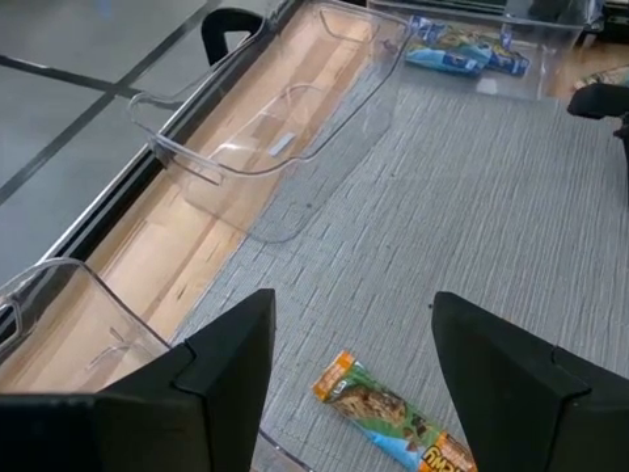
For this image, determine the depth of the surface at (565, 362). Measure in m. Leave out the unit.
0.069

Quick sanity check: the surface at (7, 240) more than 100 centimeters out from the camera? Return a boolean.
true

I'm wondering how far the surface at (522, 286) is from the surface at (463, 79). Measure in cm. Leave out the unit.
30.8

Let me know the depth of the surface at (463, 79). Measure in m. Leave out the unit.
0.545

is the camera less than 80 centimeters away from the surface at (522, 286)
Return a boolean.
true

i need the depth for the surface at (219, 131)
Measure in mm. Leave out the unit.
522

